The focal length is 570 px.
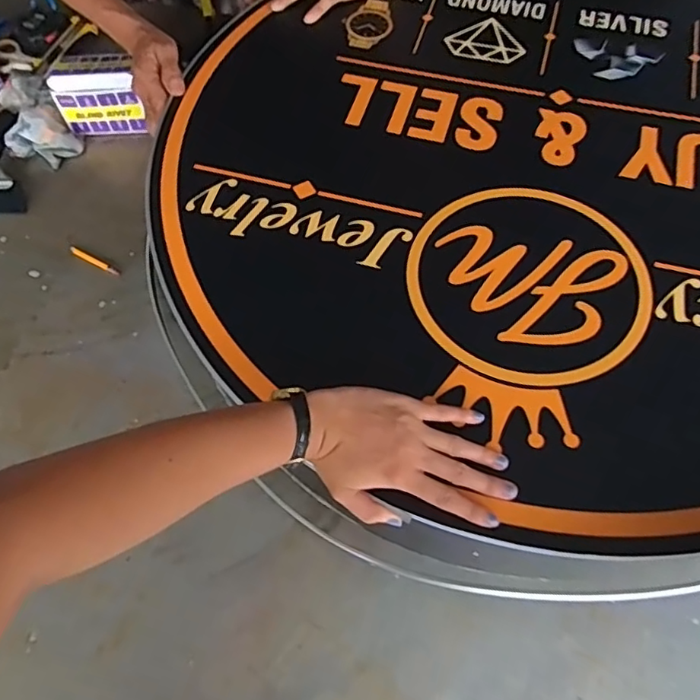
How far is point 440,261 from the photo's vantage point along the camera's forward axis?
582mm

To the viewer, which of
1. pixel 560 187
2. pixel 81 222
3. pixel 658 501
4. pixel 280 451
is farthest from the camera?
pixel 81 222

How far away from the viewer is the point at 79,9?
0.754 m

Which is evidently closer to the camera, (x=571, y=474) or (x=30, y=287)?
(x=571, y=474)

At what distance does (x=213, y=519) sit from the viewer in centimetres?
60.4

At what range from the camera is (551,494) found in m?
0.568

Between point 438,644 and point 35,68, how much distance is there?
1.060m

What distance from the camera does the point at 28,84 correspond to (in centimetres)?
90.2

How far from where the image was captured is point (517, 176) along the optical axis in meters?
0.635

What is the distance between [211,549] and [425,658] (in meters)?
0.239

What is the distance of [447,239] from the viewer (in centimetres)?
59.4

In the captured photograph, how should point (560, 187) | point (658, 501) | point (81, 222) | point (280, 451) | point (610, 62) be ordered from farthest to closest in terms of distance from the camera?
point (81, 222), point (610, 62), point (560, 187), point (658, 501), point (280, 451)

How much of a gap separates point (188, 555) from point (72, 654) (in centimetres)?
13.9

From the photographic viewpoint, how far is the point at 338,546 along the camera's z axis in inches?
23.34

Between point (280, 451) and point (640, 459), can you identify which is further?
point (640, 459)

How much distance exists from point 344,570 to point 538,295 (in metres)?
0.341

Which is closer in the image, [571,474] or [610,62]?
[571,474]

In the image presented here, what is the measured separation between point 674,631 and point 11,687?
64.6 centimetres

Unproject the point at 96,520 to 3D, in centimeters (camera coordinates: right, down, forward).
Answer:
(-13.4, 9.0, 29.9)

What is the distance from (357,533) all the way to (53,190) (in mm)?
682

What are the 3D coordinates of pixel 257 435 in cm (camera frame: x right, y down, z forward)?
(-6.5, 6.0, 39.6)

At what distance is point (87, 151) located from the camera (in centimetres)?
88.9

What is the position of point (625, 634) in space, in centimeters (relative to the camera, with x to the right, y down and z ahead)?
(26.6, 27.4, 54.7)
